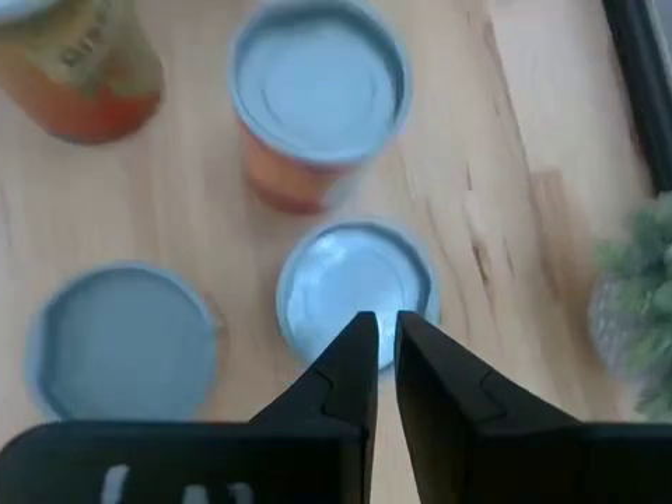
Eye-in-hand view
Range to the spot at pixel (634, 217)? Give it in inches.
9.5
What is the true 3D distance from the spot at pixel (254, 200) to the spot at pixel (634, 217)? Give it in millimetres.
214
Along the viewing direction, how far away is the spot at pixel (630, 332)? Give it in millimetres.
219
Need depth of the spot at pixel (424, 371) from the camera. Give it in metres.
0.079
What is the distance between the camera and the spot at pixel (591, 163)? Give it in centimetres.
31.4
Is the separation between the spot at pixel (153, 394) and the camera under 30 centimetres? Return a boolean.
True
